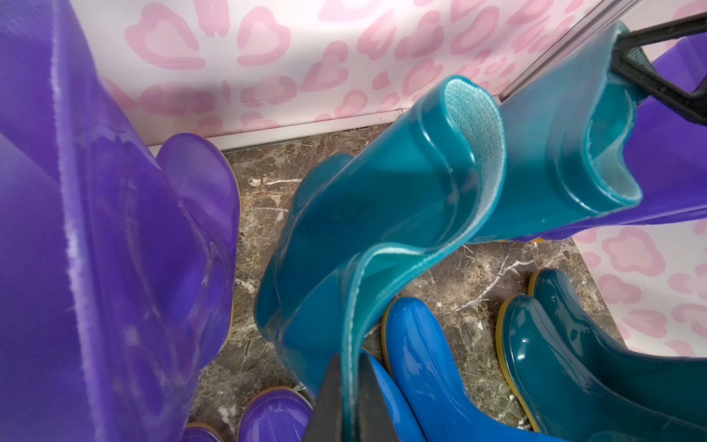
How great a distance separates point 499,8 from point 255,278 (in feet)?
1.559

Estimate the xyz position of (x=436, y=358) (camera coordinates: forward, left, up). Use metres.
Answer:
(0.302, -0.097, -0.151)

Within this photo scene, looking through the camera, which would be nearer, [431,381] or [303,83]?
[431,381]

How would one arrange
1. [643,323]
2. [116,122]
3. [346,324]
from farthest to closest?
[643,323], [116,122], [346,324]

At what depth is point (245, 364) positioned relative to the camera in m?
0.290

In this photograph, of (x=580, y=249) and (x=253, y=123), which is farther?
(x=580, y=249)

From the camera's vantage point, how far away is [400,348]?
12.28 inches

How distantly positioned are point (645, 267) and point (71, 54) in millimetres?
775

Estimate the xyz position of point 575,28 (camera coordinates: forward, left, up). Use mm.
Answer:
(463, -395, 321)

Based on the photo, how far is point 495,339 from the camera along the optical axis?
395mm

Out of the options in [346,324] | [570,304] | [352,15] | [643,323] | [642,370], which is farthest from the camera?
[643,323]

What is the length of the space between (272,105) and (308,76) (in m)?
0.063

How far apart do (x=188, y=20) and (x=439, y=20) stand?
294 millimetres

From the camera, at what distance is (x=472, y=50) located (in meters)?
0.421

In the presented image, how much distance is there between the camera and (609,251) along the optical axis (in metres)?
0.536

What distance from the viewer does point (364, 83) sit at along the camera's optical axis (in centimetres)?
39.2

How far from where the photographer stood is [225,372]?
0.923ft

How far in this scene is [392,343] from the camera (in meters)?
0.319

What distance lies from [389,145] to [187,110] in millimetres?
302

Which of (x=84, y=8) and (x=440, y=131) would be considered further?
(x=84, y=8)

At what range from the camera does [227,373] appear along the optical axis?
0.282m

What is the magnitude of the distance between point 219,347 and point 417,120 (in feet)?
0.871

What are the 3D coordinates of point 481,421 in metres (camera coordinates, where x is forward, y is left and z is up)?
(0.253, -0.125, -0.185)
